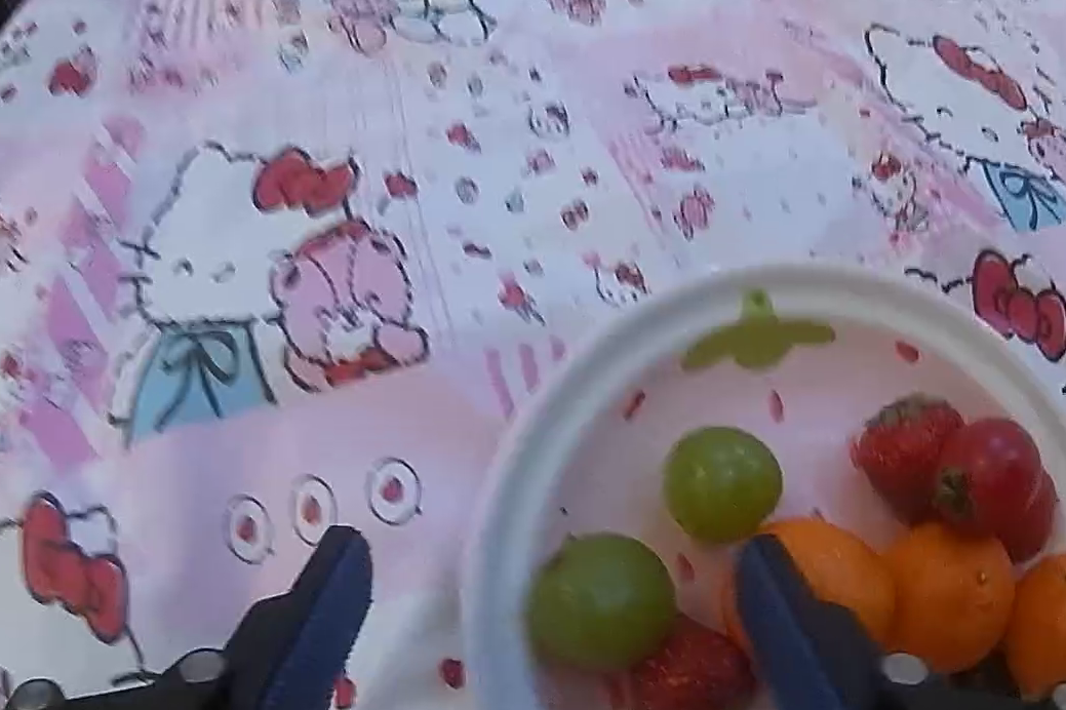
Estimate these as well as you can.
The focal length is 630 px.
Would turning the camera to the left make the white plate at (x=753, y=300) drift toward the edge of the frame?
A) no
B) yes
B
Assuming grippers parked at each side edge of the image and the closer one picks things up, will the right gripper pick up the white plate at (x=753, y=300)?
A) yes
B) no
A
